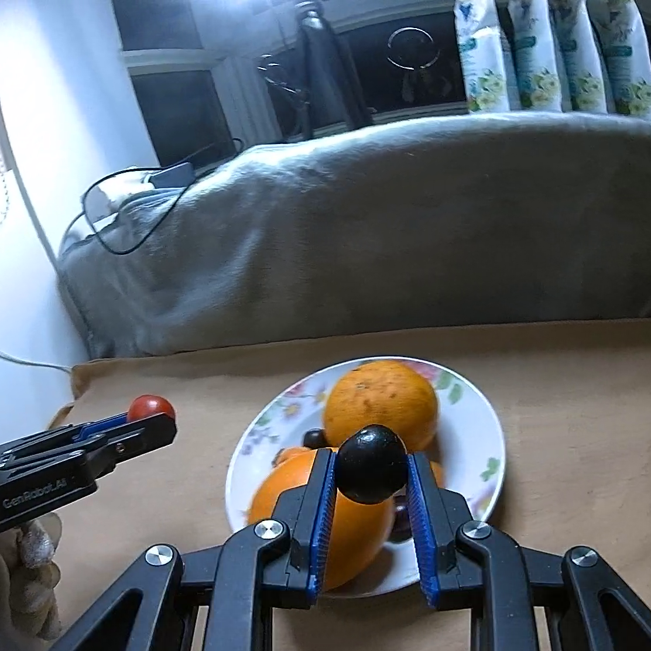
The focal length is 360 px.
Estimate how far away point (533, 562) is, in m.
0.070
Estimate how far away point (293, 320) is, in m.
0.320
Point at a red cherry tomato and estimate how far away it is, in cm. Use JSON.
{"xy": [148, 405], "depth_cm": 18.2}
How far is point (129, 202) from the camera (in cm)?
29.1
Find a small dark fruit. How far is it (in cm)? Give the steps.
Pixel: (372, 455)
Opposite edges: (341, 492), (400, 440)
Size in pixels = sqrt((400 - 341)^2 + (492 - 440)^2) = 79 px
Physical size ≈ 2.6 cm
Depth = focal length * physical size / size in pixels = 360 * 2.6 / 79 = 11.8 cm
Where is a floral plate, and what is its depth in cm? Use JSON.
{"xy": [470, 439], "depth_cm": 21.2}
